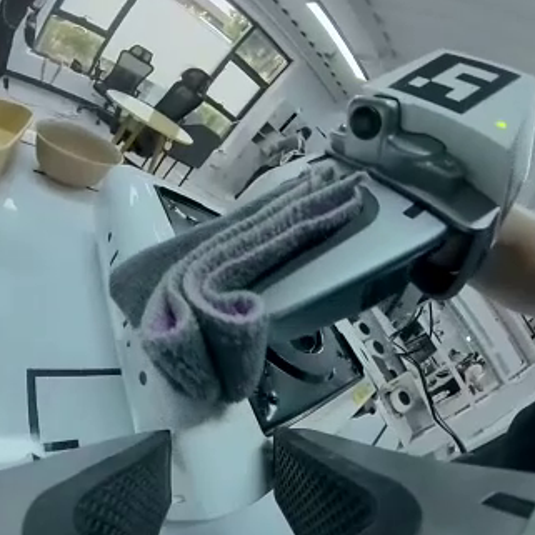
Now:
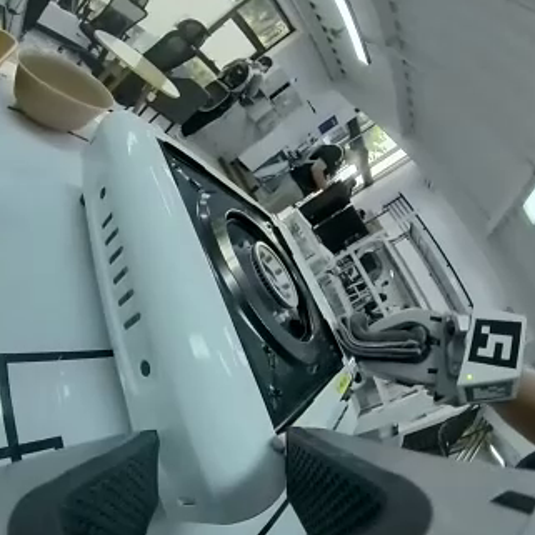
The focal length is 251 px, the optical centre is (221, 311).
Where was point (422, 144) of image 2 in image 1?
hidden
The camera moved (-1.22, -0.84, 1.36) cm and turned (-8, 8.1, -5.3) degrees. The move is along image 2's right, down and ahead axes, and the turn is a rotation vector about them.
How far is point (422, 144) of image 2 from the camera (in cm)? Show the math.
Same point in image 1: hidden, so can't triangulate
Depth ≈ 293.8 cm
